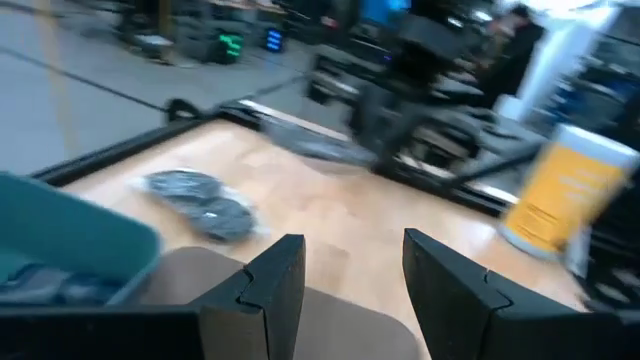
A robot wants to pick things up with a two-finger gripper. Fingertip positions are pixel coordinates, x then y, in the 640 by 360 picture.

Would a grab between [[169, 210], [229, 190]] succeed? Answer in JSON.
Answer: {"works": true}

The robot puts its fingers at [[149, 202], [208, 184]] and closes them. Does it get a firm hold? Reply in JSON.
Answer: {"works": true}

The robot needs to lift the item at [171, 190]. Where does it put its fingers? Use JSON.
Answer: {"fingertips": [[171, 212], [231, 192]]}

